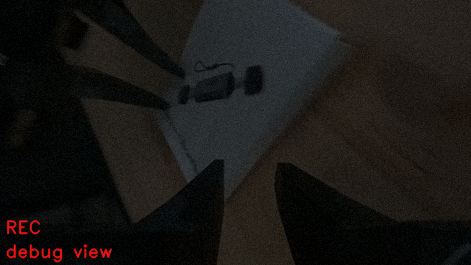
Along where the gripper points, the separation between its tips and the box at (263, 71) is 4.2 centimeters.
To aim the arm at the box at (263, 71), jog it 0.8 centimeters to the right and 3.5 centimeters up.
